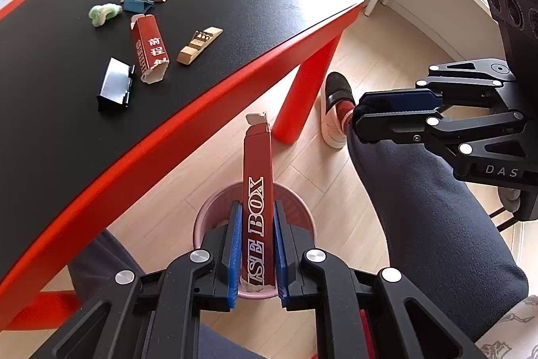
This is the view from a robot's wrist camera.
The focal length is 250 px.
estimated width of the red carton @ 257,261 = 1.4cm
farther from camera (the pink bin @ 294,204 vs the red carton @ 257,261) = The pink bin
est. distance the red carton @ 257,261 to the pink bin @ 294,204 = 34.6cm
